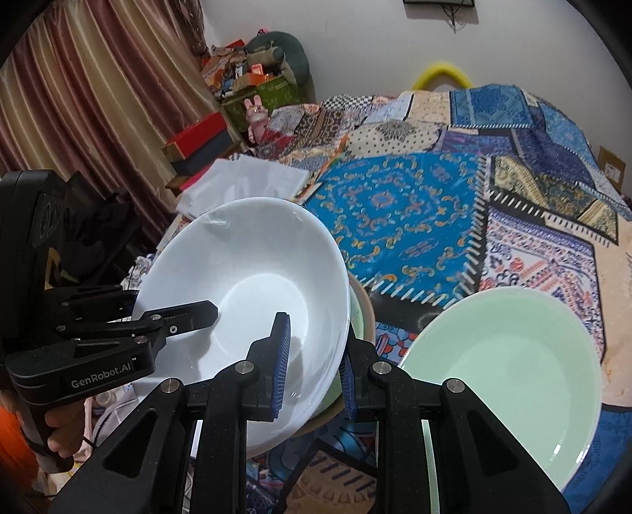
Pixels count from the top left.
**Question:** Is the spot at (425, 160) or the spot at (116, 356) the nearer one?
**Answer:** The spot at (116, 356).

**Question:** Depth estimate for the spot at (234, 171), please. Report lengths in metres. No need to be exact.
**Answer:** Roughly 0.73 metres.

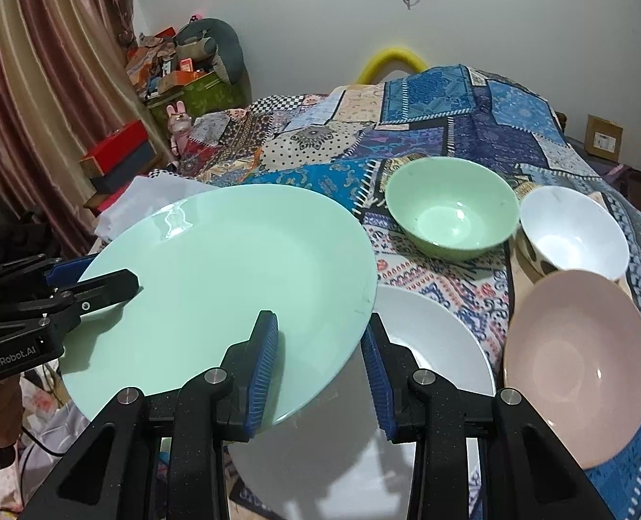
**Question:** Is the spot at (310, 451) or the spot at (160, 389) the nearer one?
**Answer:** The spot at (160, 389).

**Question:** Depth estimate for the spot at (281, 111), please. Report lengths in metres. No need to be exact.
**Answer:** Roughly 0.97 metres.

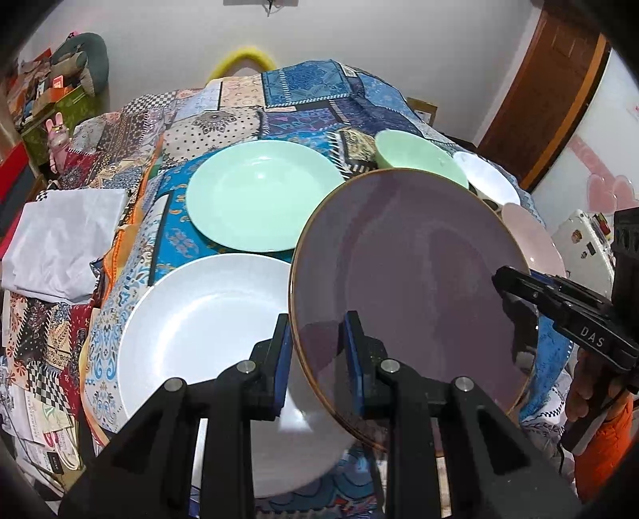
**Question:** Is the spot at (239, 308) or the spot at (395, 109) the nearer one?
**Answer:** The spot at (239, 308).

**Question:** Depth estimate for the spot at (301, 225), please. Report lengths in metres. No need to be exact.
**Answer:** Roughly 0.25 metres.

